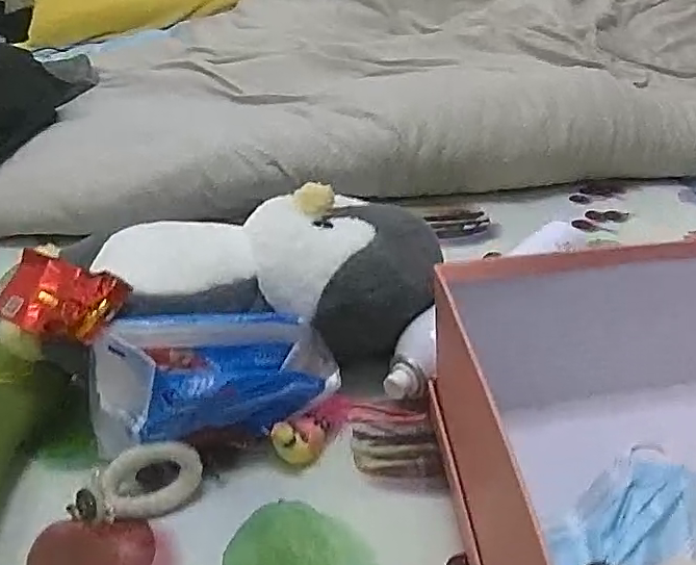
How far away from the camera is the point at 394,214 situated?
58.4 cm

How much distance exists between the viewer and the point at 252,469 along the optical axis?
50.3cm

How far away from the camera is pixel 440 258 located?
1.902 ft

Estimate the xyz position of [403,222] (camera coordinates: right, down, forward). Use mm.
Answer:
(42, -46, 579)

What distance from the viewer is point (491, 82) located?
0.84 meters

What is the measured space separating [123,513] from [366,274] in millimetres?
230

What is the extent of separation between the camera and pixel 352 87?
2.942 ft

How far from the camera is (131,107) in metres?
1.00

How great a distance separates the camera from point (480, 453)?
391 millimetres

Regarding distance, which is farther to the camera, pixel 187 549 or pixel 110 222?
pixel 110 222

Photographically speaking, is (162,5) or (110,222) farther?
(162,5)

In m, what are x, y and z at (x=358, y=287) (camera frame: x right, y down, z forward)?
(0.007, 0.003, 0.532)

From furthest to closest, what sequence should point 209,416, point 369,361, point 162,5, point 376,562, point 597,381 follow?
1. point 162,5
2. point 369,361
3. point 597,381
4. point 209,416
5. point 376,562

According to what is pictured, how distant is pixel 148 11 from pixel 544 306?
1502 mm

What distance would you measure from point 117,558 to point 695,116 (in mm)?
791

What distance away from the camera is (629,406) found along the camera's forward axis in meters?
0.53

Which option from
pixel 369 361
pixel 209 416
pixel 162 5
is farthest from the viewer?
pixel 162 5

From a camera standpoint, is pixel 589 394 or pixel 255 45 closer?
pixel 589 394

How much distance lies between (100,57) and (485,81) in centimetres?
86.0

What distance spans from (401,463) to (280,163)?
37.5 centimetres

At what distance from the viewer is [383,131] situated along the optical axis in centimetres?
78.6

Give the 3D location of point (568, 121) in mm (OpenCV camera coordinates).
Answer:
(240, -176, 798)

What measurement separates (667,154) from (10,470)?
0.74 metres
